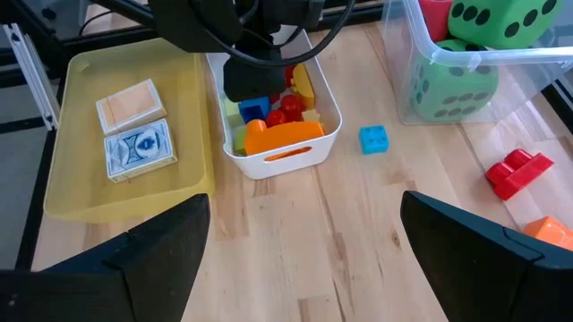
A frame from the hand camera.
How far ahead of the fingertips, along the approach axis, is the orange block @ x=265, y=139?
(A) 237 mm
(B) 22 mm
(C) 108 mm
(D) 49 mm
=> (A) 237 mm
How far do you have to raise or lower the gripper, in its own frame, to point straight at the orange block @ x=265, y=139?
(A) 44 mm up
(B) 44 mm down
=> (B) 44 mm down
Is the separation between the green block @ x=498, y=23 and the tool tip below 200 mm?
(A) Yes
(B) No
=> (B) No
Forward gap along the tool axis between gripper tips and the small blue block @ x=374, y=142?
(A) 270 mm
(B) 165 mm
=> (A) 270 mm
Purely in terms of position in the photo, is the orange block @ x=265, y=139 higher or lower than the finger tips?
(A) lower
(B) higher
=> (B) higher
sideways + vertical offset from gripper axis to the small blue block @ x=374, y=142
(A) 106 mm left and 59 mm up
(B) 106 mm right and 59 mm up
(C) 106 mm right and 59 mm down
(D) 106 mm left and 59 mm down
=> (C) 106 mm right and 59 mm down
